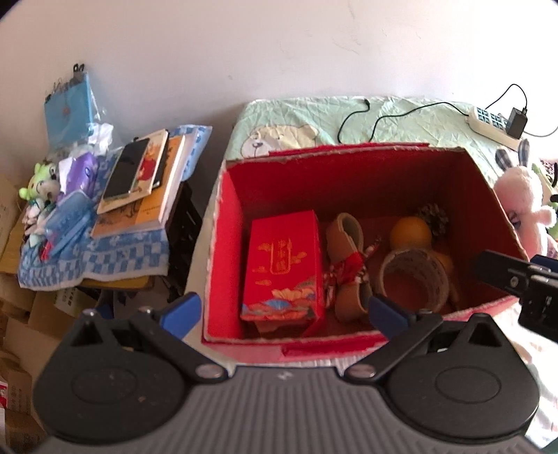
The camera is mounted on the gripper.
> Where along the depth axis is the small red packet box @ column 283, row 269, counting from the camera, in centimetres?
28.1 centimetres.
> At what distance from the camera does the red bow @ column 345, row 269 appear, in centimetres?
28.8 centimetres.
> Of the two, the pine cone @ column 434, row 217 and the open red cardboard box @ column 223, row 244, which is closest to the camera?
The open red cardboard box.
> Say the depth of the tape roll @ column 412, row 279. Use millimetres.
302 millimetres.
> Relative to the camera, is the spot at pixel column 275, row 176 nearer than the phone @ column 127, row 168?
Yes.
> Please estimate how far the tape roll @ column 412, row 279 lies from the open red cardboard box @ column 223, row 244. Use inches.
9.1 inches.
